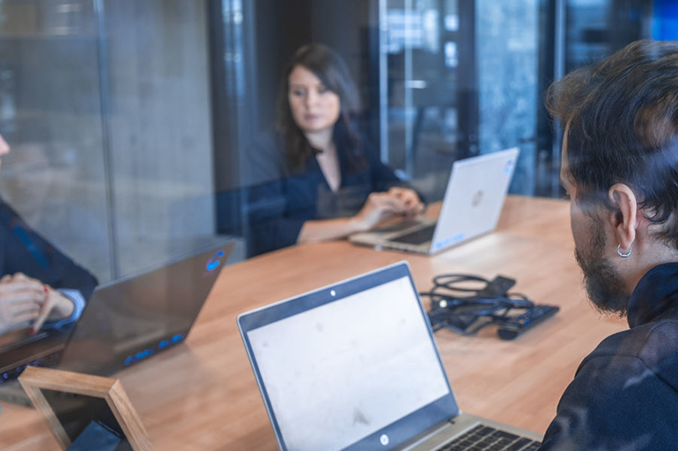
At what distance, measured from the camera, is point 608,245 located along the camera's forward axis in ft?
3.27

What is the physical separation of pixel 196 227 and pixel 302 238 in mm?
1409

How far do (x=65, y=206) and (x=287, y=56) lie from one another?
1.15 metres

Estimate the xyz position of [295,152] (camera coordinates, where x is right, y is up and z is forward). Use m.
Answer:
(-0.15, 0.26, 3.37)

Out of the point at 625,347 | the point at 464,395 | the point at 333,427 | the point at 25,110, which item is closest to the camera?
the point at 625,347

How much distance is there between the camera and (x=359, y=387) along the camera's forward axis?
1337mm

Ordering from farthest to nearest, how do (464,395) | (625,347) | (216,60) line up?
1. (216,60)
2. (464,395)
3. (625,347)

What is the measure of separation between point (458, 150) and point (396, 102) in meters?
0.39

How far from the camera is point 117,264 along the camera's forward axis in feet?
12.4

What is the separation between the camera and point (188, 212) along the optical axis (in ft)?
13.2

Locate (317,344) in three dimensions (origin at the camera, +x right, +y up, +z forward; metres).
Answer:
(-0.03, -0.16, 1.30)

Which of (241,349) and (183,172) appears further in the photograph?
(183,172)

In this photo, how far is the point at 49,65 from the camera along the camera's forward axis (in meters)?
3.45

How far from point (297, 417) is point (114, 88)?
8.74 ft

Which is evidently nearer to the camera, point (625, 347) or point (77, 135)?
point (625, 347)

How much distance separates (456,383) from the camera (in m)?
1.60

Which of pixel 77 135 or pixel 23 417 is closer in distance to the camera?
pixel 23 417

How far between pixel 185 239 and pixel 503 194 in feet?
5.75

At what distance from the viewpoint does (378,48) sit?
4.30m

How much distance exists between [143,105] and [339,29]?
3.15 feet

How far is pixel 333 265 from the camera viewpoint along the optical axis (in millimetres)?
2442

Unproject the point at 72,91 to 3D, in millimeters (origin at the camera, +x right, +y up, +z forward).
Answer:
(-974, 499, 3538)

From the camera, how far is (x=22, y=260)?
2.16 metres
